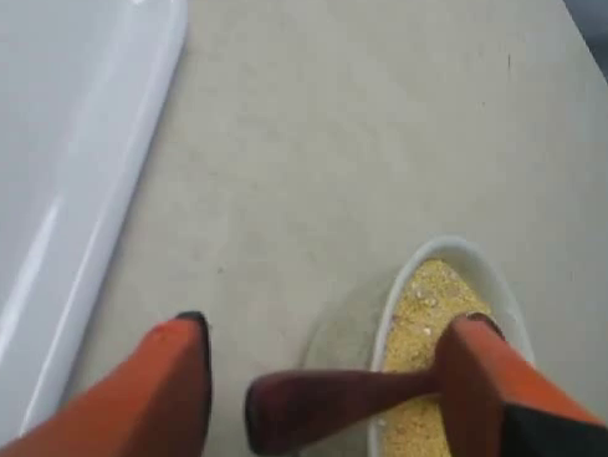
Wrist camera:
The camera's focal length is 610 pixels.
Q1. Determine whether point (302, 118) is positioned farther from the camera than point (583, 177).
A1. no

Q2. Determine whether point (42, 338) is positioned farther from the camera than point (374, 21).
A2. no

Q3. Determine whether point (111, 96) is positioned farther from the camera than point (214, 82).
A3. no

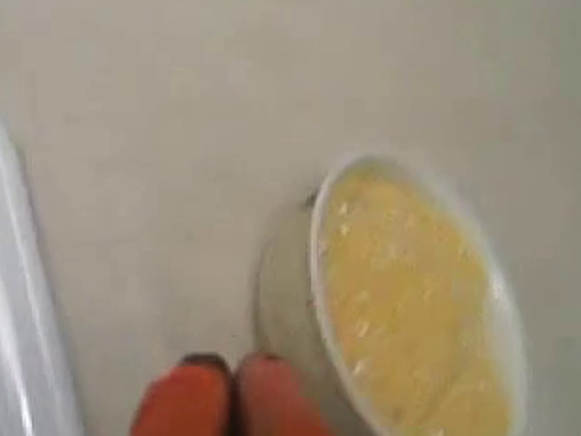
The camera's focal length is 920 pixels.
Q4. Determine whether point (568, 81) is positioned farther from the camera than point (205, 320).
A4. yes

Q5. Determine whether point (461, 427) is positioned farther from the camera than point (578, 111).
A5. no

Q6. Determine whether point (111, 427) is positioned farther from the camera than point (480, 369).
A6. no

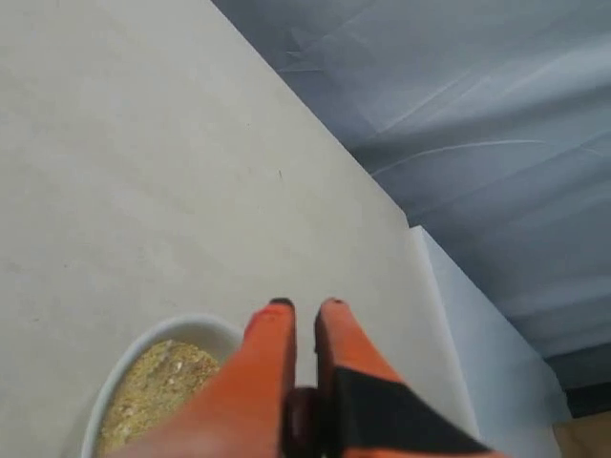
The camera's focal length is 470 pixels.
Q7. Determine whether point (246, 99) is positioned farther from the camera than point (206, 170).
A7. yes

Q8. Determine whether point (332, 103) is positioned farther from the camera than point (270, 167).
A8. yes

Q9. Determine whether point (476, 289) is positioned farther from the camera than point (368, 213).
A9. yes

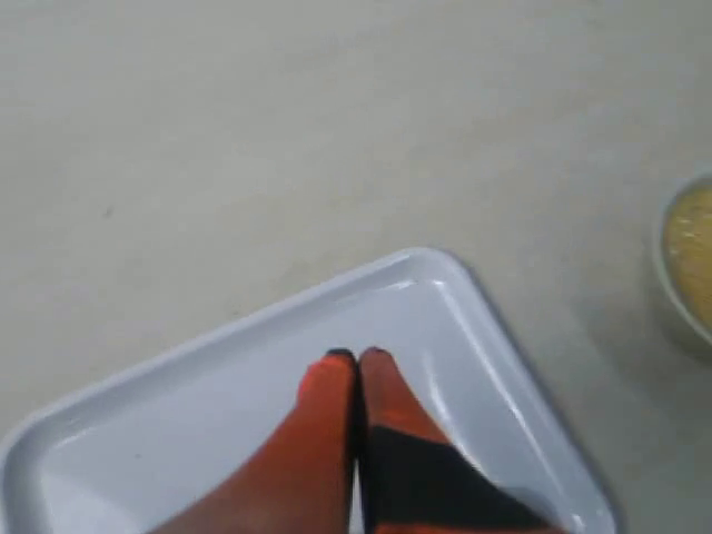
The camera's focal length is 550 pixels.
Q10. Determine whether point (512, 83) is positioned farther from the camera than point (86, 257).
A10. yes

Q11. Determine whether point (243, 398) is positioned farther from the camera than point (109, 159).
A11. no

